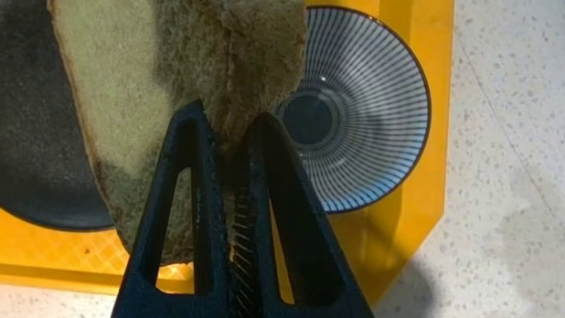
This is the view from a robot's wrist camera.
Q1. Estimate how far the point at [240, 159] lies from the striped bowl at [365, 103] in the physical scene. Answer in cm. Format: JSON
A1. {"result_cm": 27.1}

Q2. Estimate depth: the point at [66, 174]. Answer in cm. Format: JSON
A2. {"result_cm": 36.8}

Q3. What is the depth value of the striped bowl at [365, 103], in cm? Format: JSON
A3. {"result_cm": 38.2}

Q4. what depth is the point at [240, 159] at
Answer in cm. Format: JSON
A4. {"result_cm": 11.9}

Q5. what is distance of the point at [553, 185] to the camera
Answer in cm. Format: JSON
A5. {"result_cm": 41.6}

